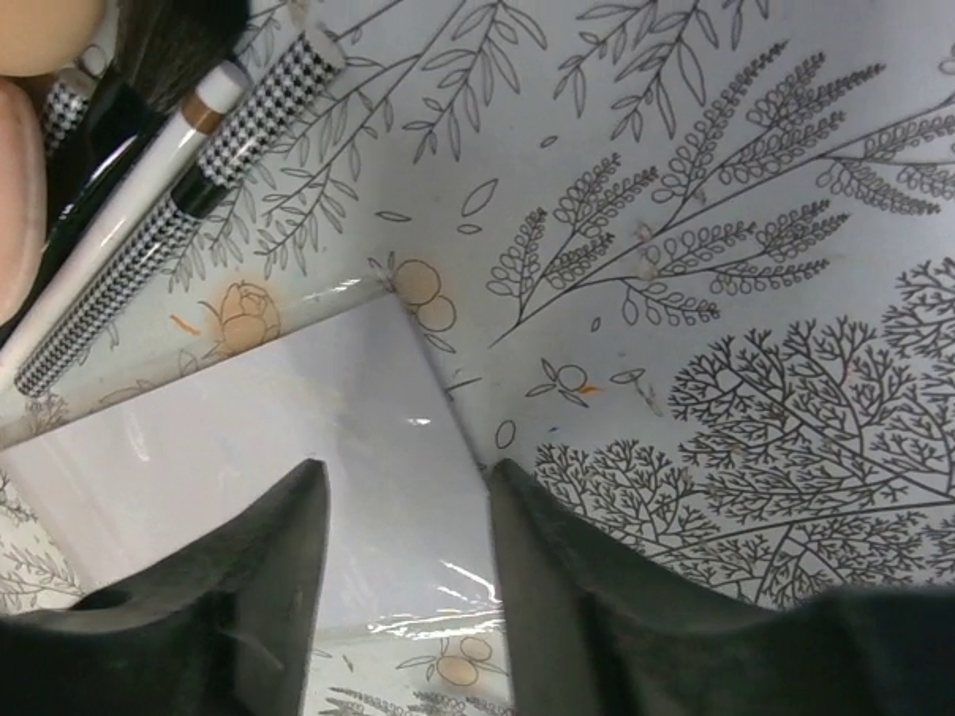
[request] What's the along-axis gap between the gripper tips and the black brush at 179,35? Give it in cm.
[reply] 5.0
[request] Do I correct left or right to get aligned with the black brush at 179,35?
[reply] left
